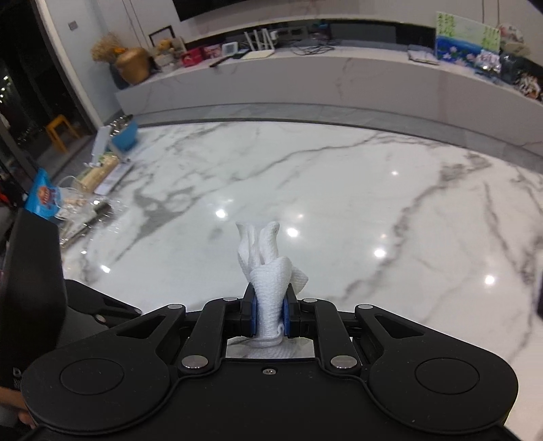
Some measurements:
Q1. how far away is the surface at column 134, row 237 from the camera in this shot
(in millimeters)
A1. The range from the camera to the surface at column 134, row 237 is 364 mm.

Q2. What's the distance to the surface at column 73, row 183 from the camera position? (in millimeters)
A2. Seen from the camera, the surface at column 73, row 183 lies at a depth of 491 mm.

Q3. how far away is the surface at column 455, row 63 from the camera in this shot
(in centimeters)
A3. From where the picture was taken, the surface at column 455, row 63 is about 86.0 cm away.

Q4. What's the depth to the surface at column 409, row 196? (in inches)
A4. The surface at column 409, row 196 has a depth from the camera of 11.9 in.

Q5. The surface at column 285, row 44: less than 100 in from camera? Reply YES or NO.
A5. YES

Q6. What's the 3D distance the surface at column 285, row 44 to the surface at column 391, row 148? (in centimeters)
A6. As the crow flies, the surface at column 285, row 44 to the surface at column 391, row 148 is 136.0 cm.

